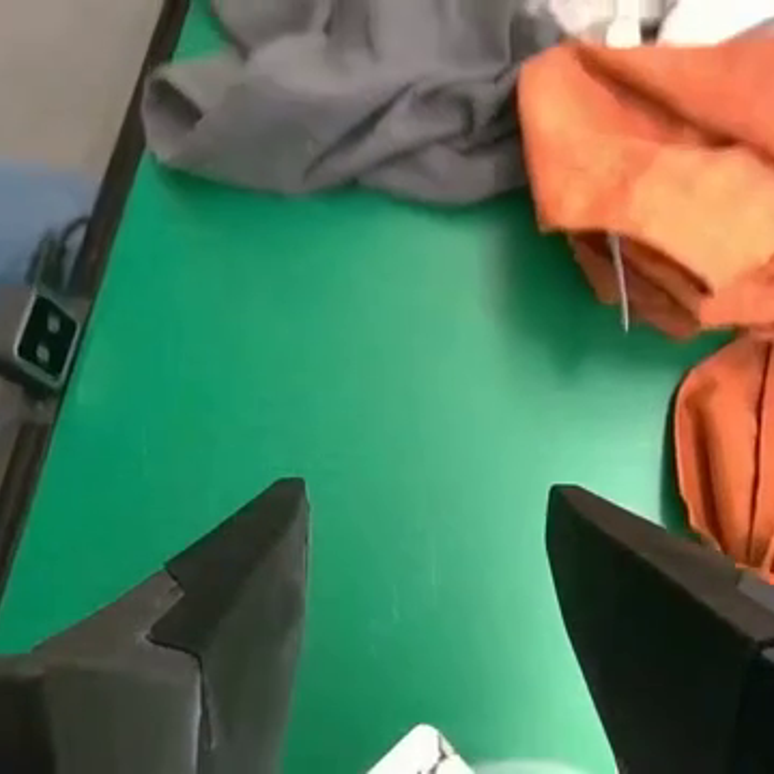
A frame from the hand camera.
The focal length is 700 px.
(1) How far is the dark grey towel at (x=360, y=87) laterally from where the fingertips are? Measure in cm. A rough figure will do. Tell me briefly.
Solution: That's 2 centimetres left.
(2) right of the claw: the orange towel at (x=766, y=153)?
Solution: yes
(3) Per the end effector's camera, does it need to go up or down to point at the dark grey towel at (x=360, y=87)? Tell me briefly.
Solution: In the picture, up.
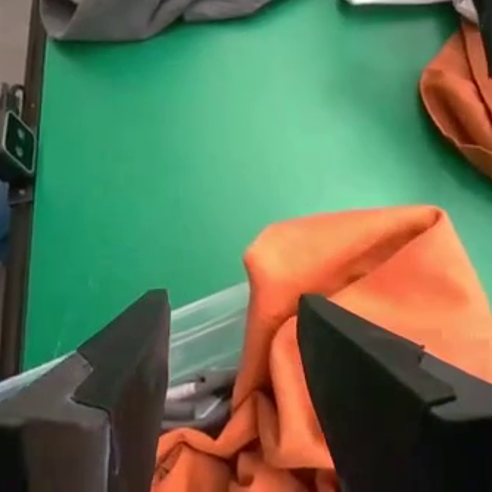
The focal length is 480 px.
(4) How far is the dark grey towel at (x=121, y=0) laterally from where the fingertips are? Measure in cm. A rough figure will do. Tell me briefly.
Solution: That's 8 centimetres left.
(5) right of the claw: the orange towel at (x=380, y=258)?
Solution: yes
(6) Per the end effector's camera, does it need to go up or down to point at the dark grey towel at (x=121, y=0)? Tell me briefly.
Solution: In the picture, up.
